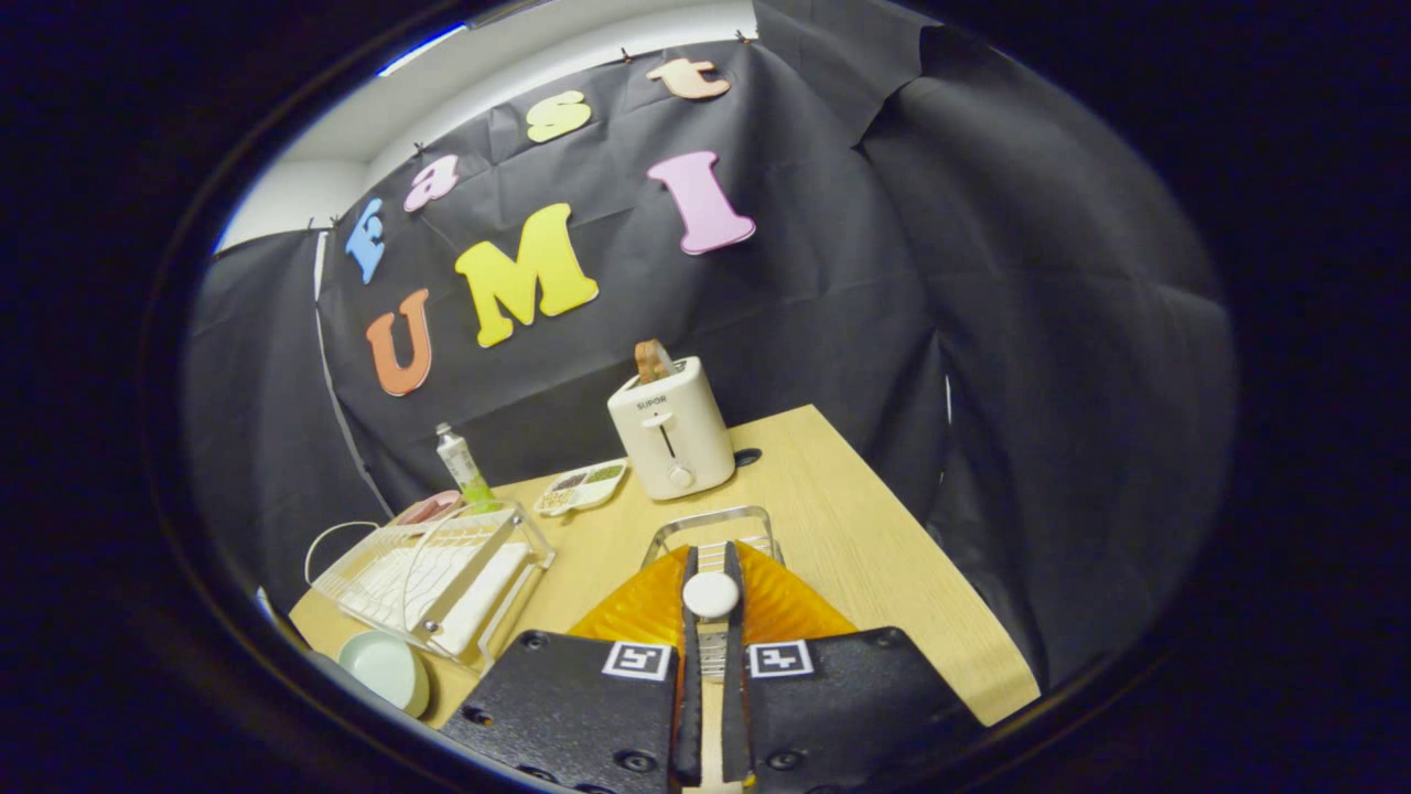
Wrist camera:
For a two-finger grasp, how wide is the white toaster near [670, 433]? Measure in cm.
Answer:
~12.1 cm
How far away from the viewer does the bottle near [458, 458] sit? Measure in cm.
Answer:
~51.6 cm
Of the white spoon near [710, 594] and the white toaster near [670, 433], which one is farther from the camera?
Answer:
The white toaster
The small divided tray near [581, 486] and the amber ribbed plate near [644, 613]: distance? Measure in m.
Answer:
~0.491 m
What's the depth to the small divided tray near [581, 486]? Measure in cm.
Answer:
~53.0 cm
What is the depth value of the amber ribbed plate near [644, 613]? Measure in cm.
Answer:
~8.5 cm
